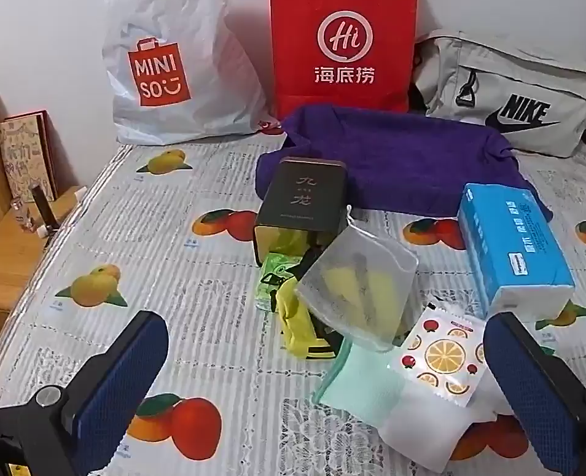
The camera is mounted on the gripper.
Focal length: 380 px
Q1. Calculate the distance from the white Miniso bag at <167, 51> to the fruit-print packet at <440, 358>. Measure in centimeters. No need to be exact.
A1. ~48 centimeters

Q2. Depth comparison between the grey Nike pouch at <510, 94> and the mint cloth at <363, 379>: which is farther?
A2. the grey Nike pouch

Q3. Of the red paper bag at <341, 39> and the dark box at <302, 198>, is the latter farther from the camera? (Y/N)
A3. N

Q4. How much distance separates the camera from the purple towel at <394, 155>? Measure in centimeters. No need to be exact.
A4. ~54 centimeters

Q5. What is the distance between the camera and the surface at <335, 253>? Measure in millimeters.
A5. ~329 millimeters

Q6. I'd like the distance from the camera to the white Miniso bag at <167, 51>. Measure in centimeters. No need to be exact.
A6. ~45 centimeters

